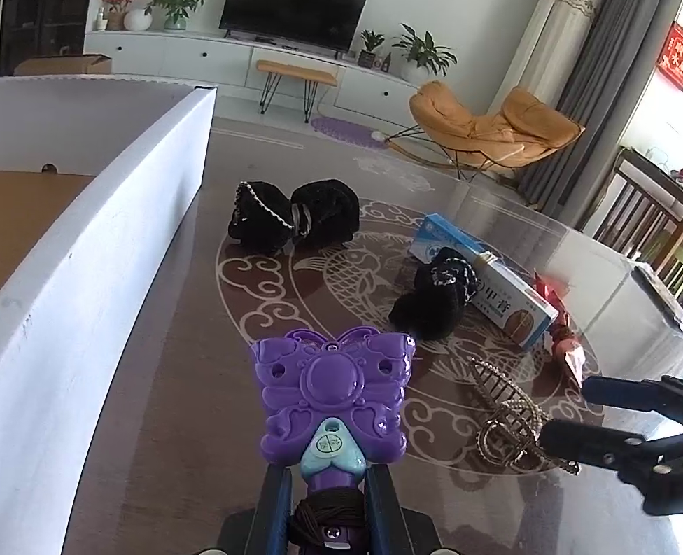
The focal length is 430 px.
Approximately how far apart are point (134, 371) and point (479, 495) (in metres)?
0.210

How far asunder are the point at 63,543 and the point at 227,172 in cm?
40.1

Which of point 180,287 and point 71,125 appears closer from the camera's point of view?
point 180,287

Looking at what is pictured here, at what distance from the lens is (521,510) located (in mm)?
216

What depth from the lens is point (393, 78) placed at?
2.658 m

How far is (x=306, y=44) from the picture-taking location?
2637 millimetres

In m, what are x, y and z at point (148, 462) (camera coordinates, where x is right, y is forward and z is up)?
(-0.092, 0.175, -0.084)

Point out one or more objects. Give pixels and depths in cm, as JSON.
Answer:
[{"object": "purple toy wand", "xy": [330, 444], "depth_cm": 11.3}, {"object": "bench", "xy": [296, 72], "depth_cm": 241.7}, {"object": "white box", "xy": [54, 332], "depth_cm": 12.1}]

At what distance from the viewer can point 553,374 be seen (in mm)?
342

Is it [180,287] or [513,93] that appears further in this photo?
[513,93]

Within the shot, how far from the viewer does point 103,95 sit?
32.1 centimetres

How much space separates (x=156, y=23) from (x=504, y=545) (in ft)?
10.588

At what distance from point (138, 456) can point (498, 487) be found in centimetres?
20.5

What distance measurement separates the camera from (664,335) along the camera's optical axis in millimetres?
545

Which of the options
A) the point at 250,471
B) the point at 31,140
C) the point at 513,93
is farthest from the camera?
the point at 513,93

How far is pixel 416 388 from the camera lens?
10.70 inches

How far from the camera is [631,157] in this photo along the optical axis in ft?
6.788

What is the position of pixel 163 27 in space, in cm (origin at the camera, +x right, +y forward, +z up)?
(-115.3, 242.7, 178.9)
